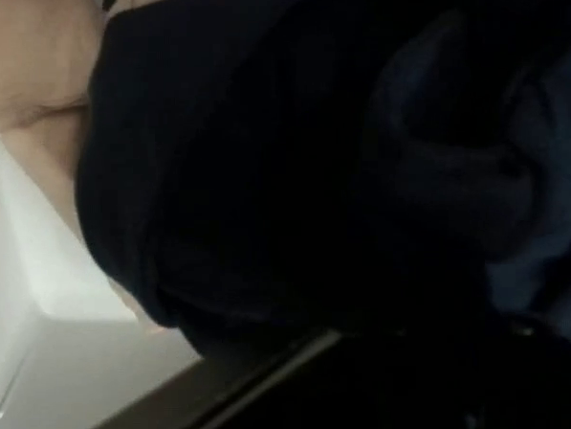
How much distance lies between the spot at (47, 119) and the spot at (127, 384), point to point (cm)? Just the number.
14.7

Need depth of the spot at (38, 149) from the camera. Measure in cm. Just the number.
31.1

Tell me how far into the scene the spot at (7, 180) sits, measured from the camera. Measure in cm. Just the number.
36.3

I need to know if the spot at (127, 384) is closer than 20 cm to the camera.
No

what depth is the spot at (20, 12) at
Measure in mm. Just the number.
290

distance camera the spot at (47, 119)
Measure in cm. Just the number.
30.7

